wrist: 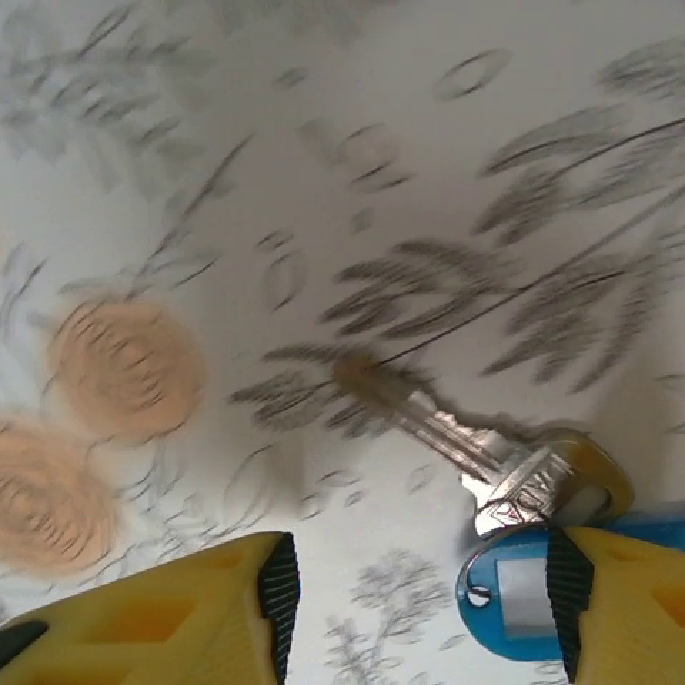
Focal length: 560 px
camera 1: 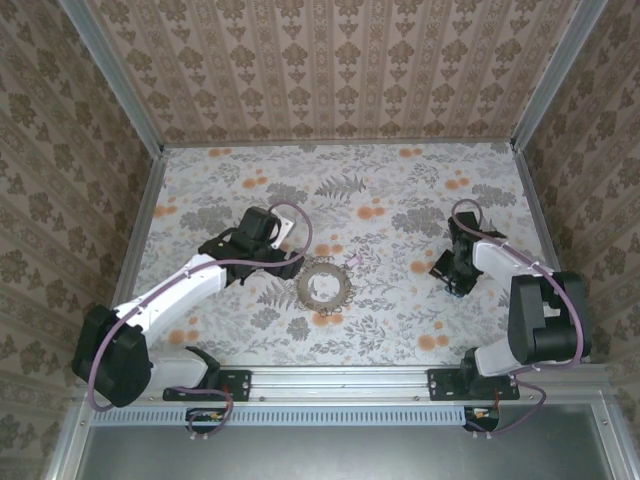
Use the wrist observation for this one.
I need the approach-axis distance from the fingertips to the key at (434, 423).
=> Around 0.8 cm forward.
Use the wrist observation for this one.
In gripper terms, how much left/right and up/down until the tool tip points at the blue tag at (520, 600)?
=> The move is 1.7 cm right and 1.2 cm down.
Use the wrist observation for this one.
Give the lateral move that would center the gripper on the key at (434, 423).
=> I'd say 0.2 cm right.
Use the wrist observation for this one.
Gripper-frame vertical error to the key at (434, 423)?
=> Moving 2.1 cm up aligns it.
